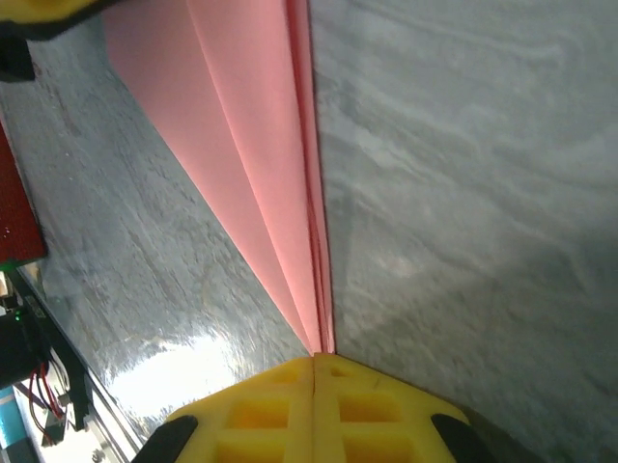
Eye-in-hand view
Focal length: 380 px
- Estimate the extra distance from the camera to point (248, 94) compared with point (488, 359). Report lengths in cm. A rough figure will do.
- 3 cm
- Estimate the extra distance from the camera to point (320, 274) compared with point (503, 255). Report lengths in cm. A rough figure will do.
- 3 cm
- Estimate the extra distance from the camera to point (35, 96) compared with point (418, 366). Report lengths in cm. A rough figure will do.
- 14 cm
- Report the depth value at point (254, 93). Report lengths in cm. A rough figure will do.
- 9 cm
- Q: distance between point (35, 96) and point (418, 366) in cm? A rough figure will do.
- 25 cm
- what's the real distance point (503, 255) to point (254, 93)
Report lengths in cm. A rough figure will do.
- 7 cm
